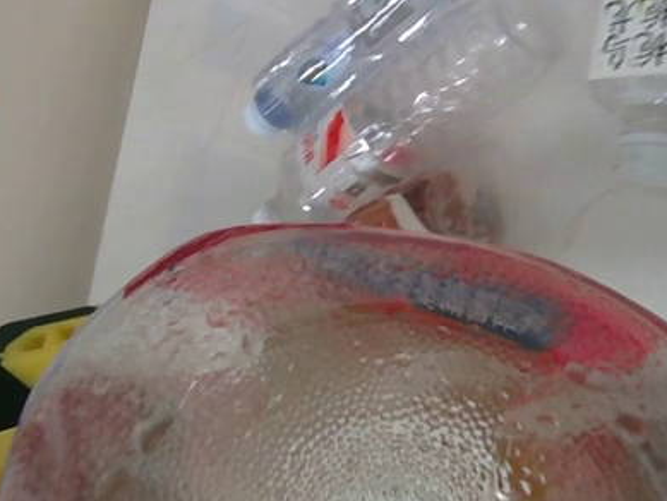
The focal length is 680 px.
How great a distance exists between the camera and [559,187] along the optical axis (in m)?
0.357

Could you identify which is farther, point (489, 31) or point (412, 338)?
point (489, 31)

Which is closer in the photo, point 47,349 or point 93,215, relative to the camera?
point 47,349

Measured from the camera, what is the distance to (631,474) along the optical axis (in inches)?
2.22

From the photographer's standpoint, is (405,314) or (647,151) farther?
(647,151)

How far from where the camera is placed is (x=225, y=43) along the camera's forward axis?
63.7 centimetres

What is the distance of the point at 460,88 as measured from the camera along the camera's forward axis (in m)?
0.356

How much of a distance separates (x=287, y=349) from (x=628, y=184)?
310mm

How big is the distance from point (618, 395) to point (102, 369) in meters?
0.047

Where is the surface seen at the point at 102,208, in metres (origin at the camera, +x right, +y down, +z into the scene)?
(-0.277, -0.052, 0.836)

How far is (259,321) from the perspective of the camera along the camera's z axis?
0.065m

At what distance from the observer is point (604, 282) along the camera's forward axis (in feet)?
1.088

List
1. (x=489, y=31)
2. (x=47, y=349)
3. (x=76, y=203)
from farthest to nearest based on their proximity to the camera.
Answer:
(x=76, y=203), (x=489, y=31), (x=47, y=349)

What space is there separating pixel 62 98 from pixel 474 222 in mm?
607

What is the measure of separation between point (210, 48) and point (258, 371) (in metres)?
0.638

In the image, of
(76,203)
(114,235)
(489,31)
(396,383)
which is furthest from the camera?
(76,203)

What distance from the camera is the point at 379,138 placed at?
38.6 cm

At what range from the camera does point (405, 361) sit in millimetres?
61

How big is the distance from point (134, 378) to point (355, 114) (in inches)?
13.51

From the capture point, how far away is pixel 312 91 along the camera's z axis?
1.561ft

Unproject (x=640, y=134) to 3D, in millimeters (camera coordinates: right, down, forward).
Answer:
(136, -51, 284)

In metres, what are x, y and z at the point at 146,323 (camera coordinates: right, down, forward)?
(-0.017, 0.007, 0.066)

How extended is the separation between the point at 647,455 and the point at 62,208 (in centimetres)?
82.3
